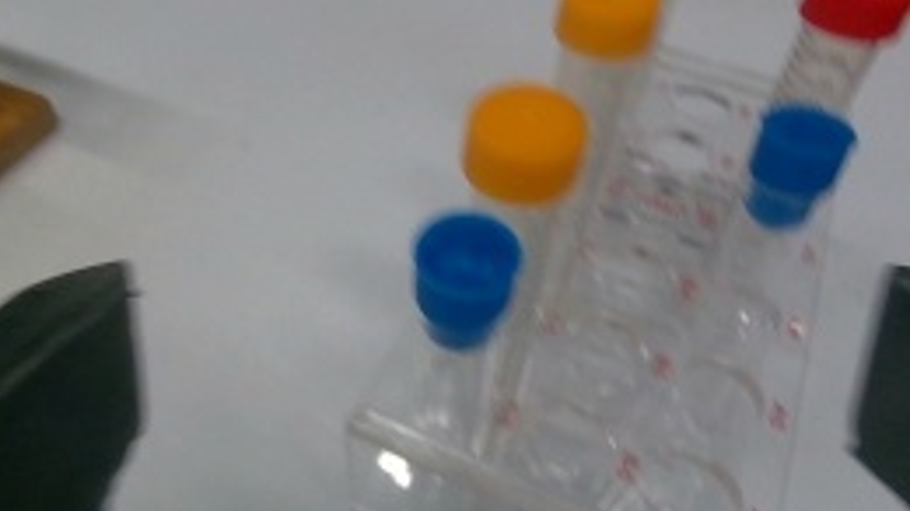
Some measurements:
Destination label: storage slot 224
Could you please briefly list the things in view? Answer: Capped tubes, a clear rack, gripper fingers, and a brown object at the edge.
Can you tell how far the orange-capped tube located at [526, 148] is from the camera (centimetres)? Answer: ~12.3 cm
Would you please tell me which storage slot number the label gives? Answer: Slot 224.
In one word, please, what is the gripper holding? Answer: Nothing
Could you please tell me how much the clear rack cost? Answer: Can't tell from a photo.
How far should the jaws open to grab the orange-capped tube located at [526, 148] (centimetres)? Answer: ~2.1 cm
